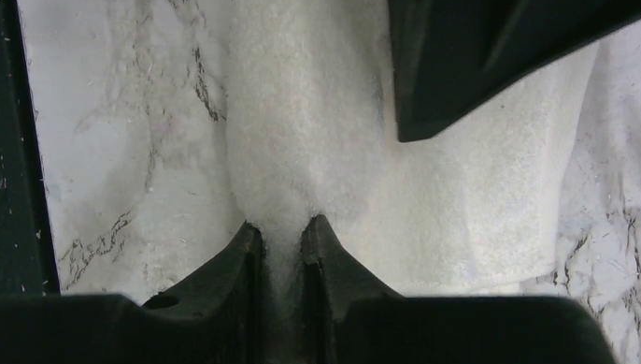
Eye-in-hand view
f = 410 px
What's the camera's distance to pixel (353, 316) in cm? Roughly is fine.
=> 4 centimeters
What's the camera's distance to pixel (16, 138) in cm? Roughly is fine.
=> 16 centimeters
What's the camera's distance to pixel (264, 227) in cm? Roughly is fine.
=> 13 centimeters
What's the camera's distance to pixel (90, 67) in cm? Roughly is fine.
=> 16 centimeters
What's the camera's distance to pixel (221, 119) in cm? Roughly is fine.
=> 17 centimeters
